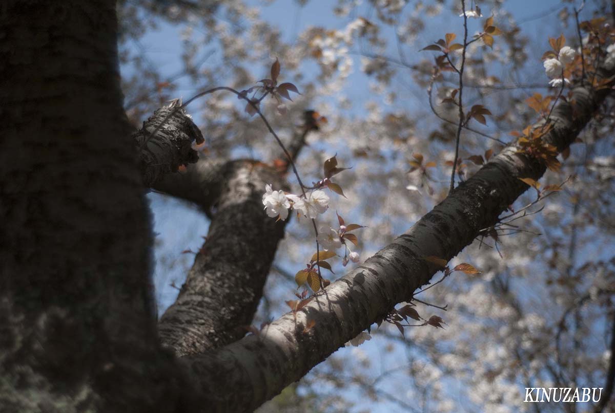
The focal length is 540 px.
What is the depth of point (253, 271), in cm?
85.6
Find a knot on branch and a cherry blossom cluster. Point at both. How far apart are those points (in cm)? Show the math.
Knot on branch: at (166, 142), depth ~ 66.8 cm
Cherry blossom cluster: at (294, 202), depth ~ 63.4 cm
Difference in the image plane ~ 17.5 cm
Depth difference = 66.8 - 63.4 = 3.4 cm
Straight-line distance = sqrt(difference in the image plane**2 + depth difference**2) = sqrt(17.5**2 + 3.4**2) = 17.8 cm
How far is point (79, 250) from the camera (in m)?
0.44
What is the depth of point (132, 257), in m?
0.45
